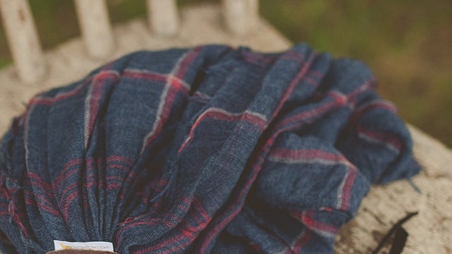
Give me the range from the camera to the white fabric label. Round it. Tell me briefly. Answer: Close to 55 cm.
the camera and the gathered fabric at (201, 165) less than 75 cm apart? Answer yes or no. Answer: yes
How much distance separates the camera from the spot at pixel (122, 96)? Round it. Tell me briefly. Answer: 60 cm or so.
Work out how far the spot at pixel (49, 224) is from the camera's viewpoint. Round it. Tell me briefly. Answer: That's 56 cm.
